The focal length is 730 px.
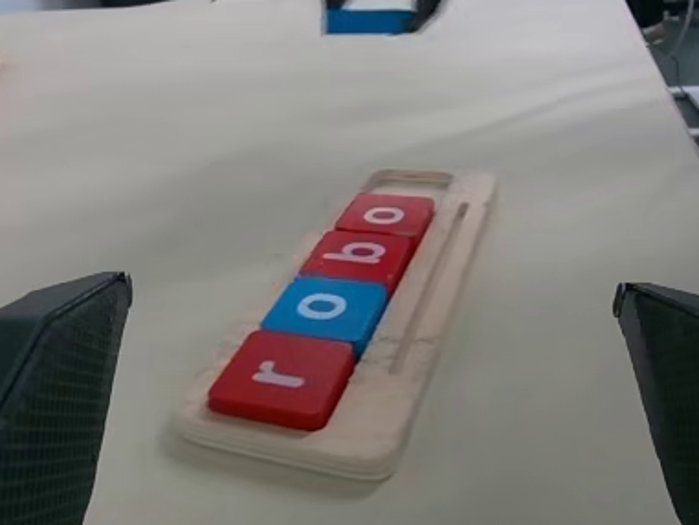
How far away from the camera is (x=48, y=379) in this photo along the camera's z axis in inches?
2.80

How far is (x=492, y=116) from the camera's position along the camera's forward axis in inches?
14.33

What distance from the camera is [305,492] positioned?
0.159 meters

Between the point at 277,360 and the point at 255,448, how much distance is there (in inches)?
0.98

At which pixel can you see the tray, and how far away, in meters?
(426,346), 0.192 meters

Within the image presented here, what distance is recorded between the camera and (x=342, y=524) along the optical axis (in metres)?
0.150

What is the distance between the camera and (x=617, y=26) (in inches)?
20.28

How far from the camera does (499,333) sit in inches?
8.09

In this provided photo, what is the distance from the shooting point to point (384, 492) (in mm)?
157

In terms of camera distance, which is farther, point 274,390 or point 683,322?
point 274,390

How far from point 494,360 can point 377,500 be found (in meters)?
0.057

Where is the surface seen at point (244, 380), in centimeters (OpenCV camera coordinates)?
(-2.6, 2.9, 17.7)

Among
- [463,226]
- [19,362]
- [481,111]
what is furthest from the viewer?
[481,111]

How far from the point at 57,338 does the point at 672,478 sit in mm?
75

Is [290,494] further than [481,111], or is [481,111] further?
[481,111]

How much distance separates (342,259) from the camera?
229 mm

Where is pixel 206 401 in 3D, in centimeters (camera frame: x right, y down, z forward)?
(-3.6, 3.5, 17.9)

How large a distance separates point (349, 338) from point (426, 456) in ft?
0.128
